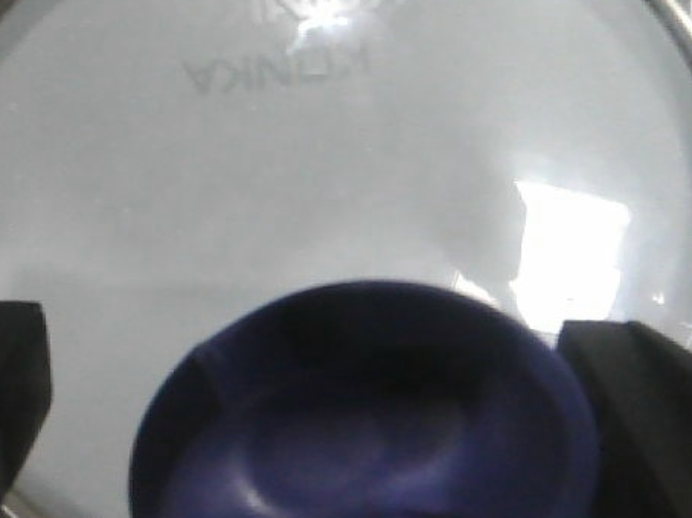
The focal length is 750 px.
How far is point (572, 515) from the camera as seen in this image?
102mm

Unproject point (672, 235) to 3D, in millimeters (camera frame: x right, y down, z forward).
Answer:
(67, -5, 158)

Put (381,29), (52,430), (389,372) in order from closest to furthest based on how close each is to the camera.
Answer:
(389,372), (381,29), (52,430)

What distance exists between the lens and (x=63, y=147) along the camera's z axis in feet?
0.46

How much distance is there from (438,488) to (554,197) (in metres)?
0.07

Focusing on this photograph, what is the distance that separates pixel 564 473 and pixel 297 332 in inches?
1.54

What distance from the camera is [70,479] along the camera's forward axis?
0.17 metres

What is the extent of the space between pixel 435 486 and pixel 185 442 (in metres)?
0.03

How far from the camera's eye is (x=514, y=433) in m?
0.10

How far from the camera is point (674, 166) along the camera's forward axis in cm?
15.2

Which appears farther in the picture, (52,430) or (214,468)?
(52,430)

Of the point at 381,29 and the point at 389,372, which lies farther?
the point at 381,29

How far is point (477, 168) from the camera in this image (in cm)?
14.9

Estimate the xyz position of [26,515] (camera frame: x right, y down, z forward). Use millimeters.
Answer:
(-70, 56, 167)

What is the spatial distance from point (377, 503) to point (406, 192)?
2.59 inches

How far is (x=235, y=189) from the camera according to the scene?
146 millimetres

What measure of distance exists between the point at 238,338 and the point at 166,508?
24mm

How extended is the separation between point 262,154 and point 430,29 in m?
0.04

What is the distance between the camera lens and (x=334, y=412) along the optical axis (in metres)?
0.10

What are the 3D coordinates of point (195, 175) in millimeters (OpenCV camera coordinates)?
(-29, -16, 144)

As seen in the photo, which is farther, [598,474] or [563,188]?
[563,188]

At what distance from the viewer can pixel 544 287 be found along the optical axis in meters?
0.16

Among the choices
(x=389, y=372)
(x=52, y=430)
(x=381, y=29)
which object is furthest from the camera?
(x=52, y=430)
